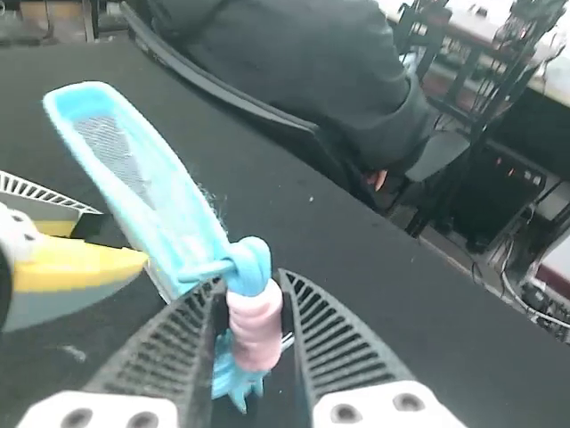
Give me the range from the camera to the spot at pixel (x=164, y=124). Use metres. about 0.51 m
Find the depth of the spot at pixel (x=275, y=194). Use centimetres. about 47 cm
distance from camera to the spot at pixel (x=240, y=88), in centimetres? about 59 cm
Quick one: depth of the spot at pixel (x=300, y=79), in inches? about 22 in
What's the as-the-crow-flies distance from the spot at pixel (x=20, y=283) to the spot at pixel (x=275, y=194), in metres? about 0.35 m
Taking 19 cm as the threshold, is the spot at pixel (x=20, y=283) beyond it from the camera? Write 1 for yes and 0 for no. 0
